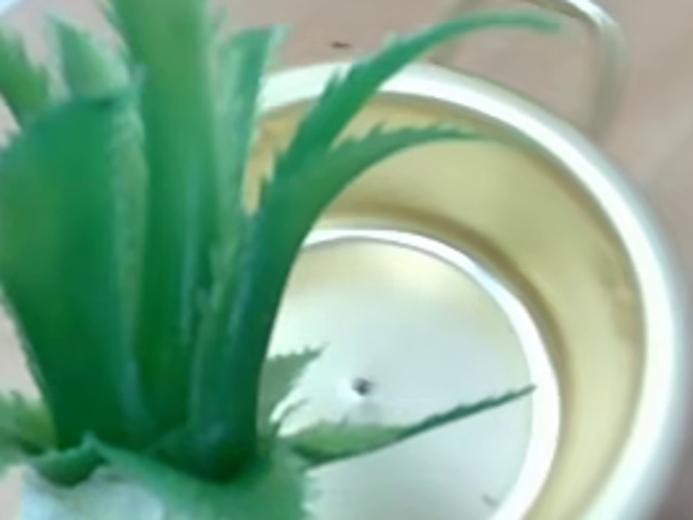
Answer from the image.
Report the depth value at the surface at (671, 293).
26.7 cm.

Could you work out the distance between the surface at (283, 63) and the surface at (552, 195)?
13.0 cm.

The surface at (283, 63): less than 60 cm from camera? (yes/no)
Yes.

